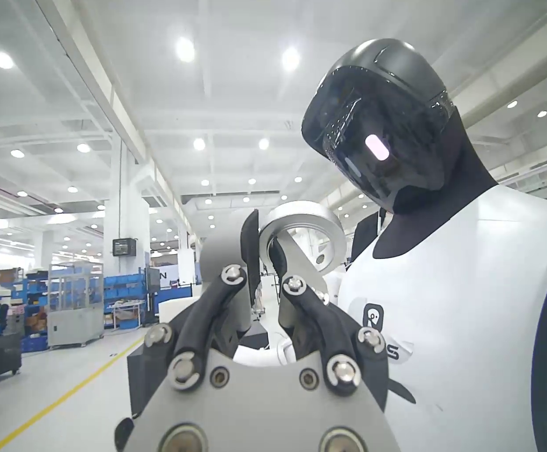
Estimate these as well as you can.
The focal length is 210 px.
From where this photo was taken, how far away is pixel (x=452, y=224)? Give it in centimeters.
~23.1 cm
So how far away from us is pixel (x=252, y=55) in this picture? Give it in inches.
~152.2 in
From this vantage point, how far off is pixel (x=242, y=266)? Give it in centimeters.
~9.6 cm
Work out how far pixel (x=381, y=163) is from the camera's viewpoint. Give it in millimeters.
~291 mm
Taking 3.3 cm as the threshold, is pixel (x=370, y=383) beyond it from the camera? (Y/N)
Y
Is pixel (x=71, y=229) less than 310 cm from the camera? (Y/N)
N
